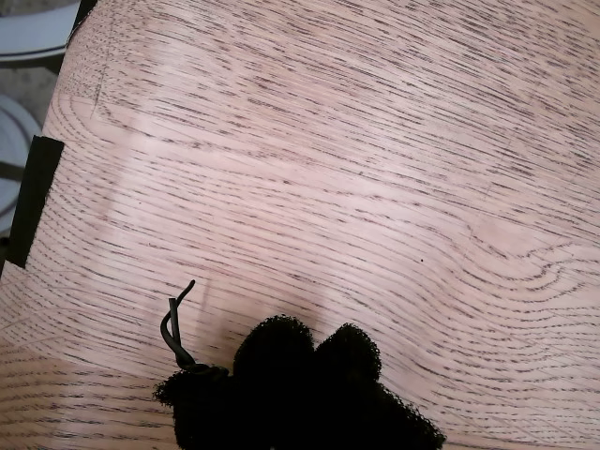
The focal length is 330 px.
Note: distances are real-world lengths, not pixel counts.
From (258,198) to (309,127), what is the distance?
0.116ft

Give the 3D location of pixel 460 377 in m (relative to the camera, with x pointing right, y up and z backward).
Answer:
(0.068, -0.067, -0.140)

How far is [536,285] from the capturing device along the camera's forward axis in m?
0.145

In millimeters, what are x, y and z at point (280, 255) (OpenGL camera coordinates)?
(-9, -14, -132)

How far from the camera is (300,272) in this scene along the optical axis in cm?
13.2

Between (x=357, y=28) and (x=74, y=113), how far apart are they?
4.65 inches

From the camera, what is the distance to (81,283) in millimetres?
127

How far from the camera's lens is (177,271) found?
0.128 metres

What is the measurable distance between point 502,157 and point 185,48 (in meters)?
0.140

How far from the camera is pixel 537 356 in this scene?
145mm

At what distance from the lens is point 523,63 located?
14.5cm

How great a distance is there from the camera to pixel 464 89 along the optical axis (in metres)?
0.141

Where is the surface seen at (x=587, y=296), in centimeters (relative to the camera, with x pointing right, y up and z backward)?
(13.2, -3.5, -14.9)

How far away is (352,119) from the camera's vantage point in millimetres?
134

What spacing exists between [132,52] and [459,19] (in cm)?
13.7

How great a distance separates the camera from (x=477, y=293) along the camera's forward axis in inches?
5.55

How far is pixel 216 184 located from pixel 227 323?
0.183 feet

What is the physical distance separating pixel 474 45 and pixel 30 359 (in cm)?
23.1
